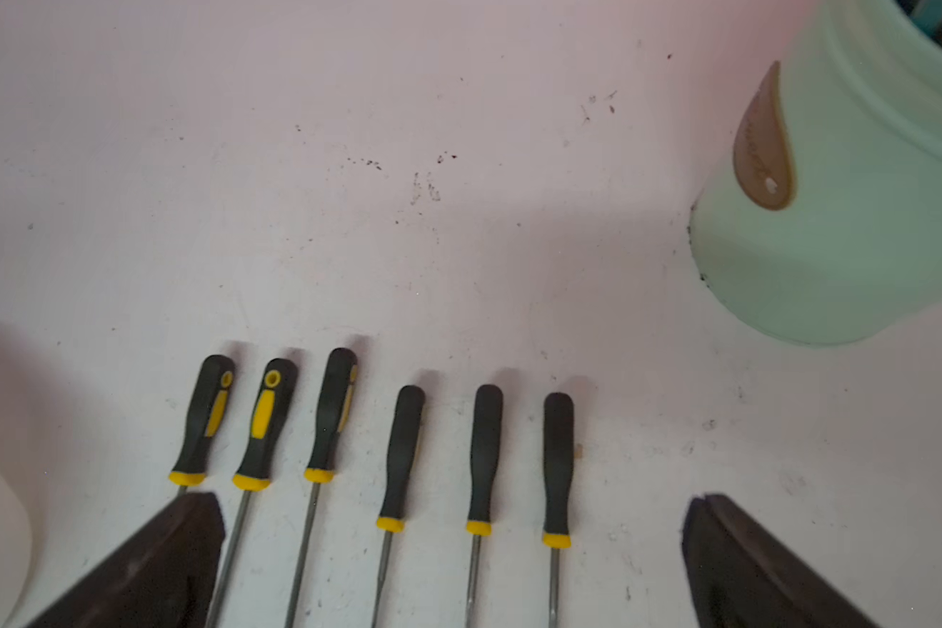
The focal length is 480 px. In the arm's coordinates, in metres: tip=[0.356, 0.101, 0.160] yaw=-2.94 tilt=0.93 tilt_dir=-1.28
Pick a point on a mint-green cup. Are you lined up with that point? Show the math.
Mint-green cup: pixel (920, 177)
Where the gripper would land if it went straight down: (499, 512)
Offset right in the image ~ 0.123 m
Offset up in the image ~ 0.079 m
Image right, in the arm's axes = (cos(yaw), sin(yaw)) = (cos(-2.94), sin(-2.94)) = (-0.980, -0.200)
Image up, in the arm's axes = (-sin(yaw), cos(yaw)) = (0.200, -0.980)
Move = offset right * image right + offset up * image up = 0.123 * (-0.980, -0.200) + 0.079 * (0.200, -0.980) = (-0.105, -0.102) m
New position = tip + move = (0.356, 0.101) + (-0.105, -0.102) = (0.251, -0.001) m
Distance to move = sqrt((-0.105)**2 + (-0.102)**2) = 0.146 m
Lined up (within 0.02 m)? 0.146 >= 0.02, so no
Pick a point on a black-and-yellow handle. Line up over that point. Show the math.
Black-and-yellow handle: pixel (281, 371)
Where the gripper would land if it went straight down: (499, 512)
Offset right in the image ~ -0.116 m
Offset up in the image ~ 0.063 m
Image right, in the arm's axes = (cos(yaw), sin(yaw)) = (cos(-2.94), sin(-2.94)) = (-0.980, -0.200)
Image up, in the arm's axes = (-sin(yaw), cos(yaw)) = (0.200, -0.980)
Move = offset right * image right + offset up * image up = -0.116 * (-0.980, -0.200) + 0.063 * (0.200, -0.980) = (0.126, -0.039) m
New position = tip + move = (0.356, 0.101) + (0.126, -0.039) = (0.482, 0.062) m
Distance to move = sqrt(0.126**2 + (-0.039)**2) = 0.132 m
Lined up before moving (within 0.02 m)? 0.132 >= 0.02, so no
